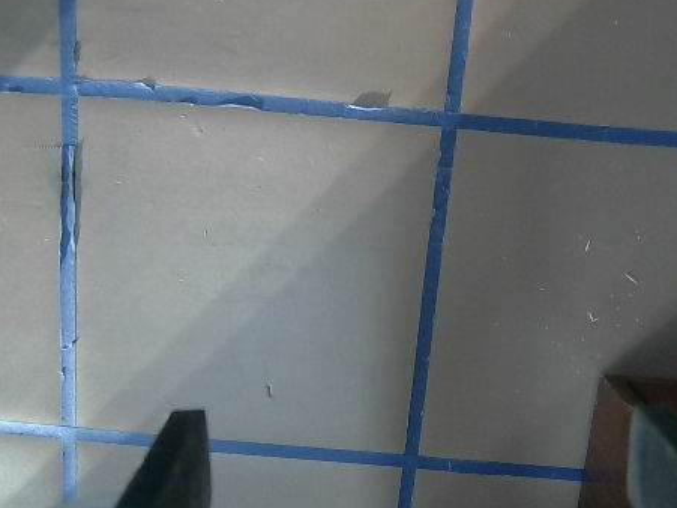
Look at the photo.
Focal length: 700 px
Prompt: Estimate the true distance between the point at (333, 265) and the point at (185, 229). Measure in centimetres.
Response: approx. 9.9 cm

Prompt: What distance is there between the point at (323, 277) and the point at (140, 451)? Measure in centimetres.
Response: approx. 18.1 cm

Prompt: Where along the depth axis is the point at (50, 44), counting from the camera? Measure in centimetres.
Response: approx. 43.6 cm

